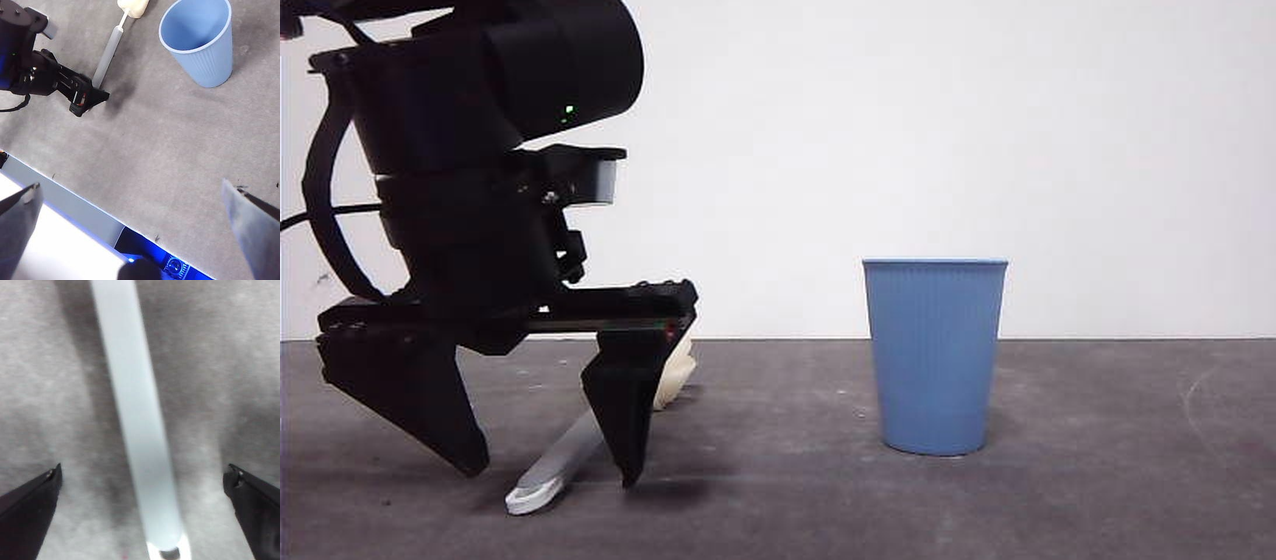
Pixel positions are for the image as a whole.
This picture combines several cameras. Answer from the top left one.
Q: Judge whether the point at 220,201 lies more than 19 centimetres away from the camera. (yes/no)
A: Yes.
Q: Judge whether the point at 150,113 lies more than 80 centimetres away from the camera. (yes/no)
A: No.
Q: Judge whether the point at 83,245 lies more than 20 centimetres away from the camera. (yes/no)
A: Yes.
